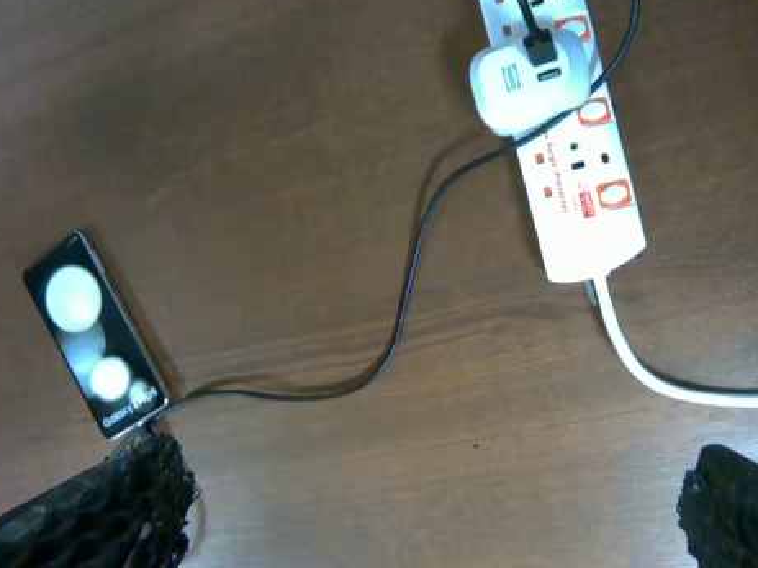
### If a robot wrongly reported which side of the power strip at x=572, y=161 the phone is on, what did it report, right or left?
right

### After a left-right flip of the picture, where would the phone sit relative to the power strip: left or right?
right

